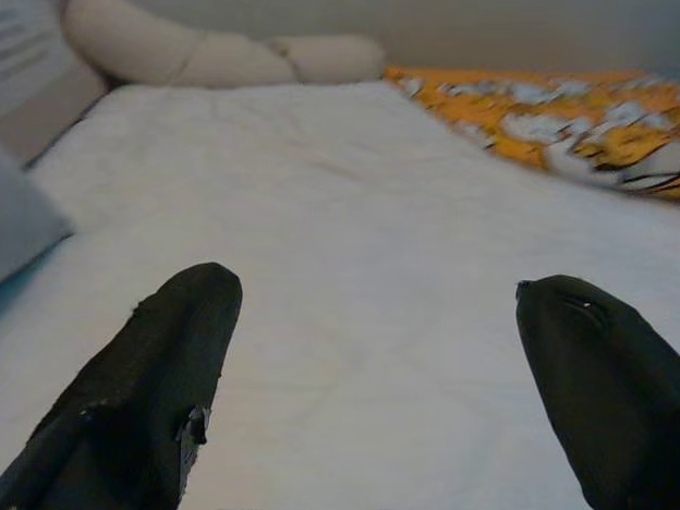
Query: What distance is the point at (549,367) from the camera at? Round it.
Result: About 0.09 meters.
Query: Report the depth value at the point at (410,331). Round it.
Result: About 0.40 meters.
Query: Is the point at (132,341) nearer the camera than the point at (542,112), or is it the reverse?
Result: The point at (132,341).
